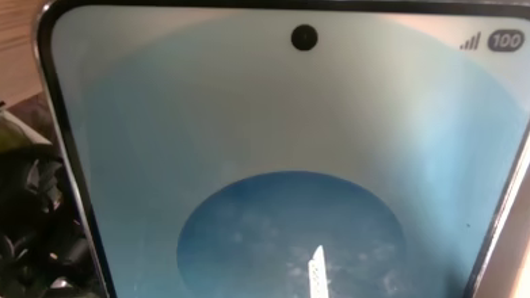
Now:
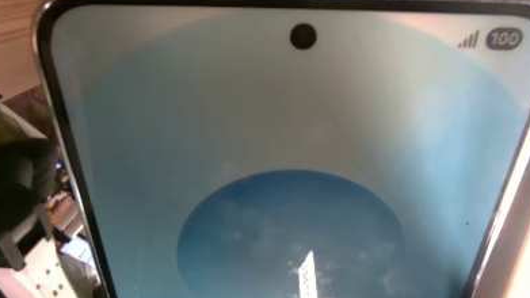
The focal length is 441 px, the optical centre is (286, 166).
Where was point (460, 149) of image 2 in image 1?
[454, 147]
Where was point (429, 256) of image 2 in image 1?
[427, 255]
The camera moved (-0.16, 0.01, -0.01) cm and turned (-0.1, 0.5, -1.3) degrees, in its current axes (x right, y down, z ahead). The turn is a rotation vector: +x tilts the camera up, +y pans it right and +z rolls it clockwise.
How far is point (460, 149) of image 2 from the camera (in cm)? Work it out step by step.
Match in image 1: (454, 147)
Lens distortion: small
Corrected for the turn = (454, 147) rotated by (0.1, -0.5, 1.3) degrees = (450, 150)
Parallax in x = 450 - 460 = -10 px
Pixels from centre = 450 - 286 = 164 px
Depth = (focal length · move right - pixels from centre · move ahead) / parallax = (441 · (-0.16) - 164 · (-0.01)) / (-10) = (-70.56 - (-1.64)) / (-10) = -68.92 / (-10) = 6.9 cm
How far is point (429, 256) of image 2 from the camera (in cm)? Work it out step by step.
Match in image 1: (427, 255)
Lens distortion: small
Corrected for the turn = (427, 255) rotated by (0.1, -0.5, 1.3) degrees = (421, 257)
Parallax in x = 421 - 429 = -8 px, too small to triangulate
Estimated depth ≈ 8.2 cm
